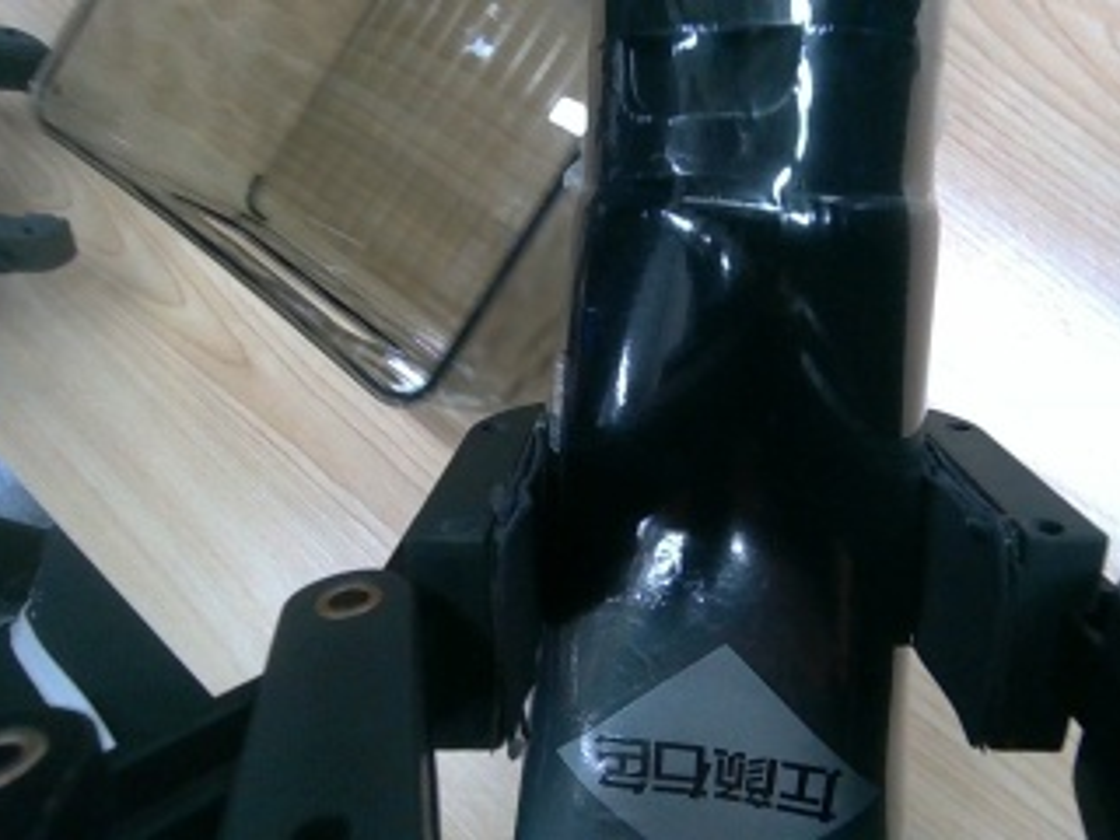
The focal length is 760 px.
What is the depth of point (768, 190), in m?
0.074
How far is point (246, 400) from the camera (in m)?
0.276
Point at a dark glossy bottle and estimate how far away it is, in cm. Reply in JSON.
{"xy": [729, 568], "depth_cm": 7.8}
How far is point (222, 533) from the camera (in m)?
0.274
